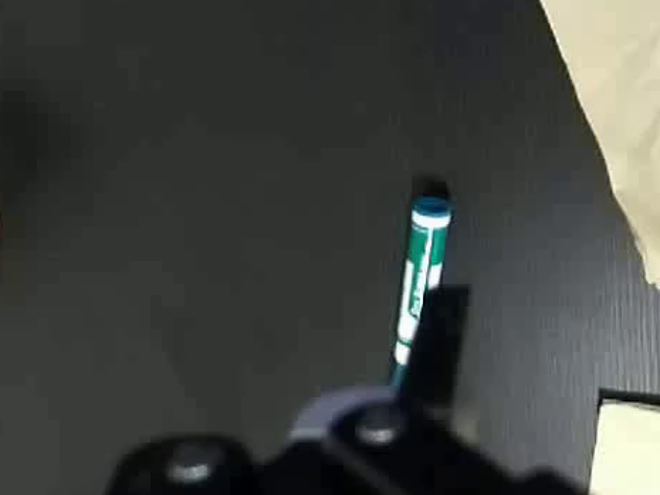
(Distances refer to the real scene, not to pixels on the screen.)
1. What is the distance between the point at x=202, y=288 and the point at x=163, y=56, measured point to point?
13.4 centimetres
2. What is the distance between the point at x=443, y=149 and the point at x=132, y=268, measured point to point?
19.3 centimetres
3. What is the distance between the point at x=395, y=441 and the point at x=71, y=358, measured point to point?
56.6 centimetres
4. At what distance from the camera does the point at x=132, y=268 appear?
61.9 centimetres
5. Give me the range from the camera to the point at x=443, y=149.
53.9 centimetres
6. The point at x=163, y=56 — depth?
55.6 centimetres
7. Guess how far the point at x=202, y=288 is from the lens.
61.3 centimetres
8. i need the depth for the point at x=71, y=358
65.8 centimetres
